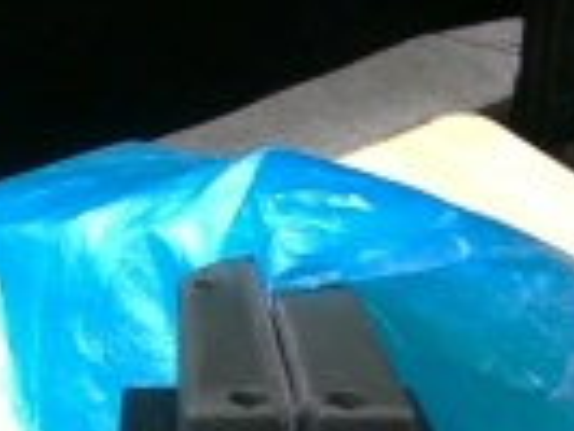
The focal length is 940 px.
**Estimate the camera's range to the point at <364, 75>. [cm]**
171.0

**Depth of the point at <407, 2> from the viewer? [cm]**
163.5

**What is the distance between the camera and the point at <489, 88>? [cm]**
165.3

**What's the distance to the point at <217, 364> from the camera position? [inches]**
3.4

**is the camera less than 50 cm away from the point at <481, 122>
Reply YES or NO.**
NO

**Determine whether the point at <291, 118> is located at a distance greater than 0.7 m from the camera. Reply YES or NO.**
YES

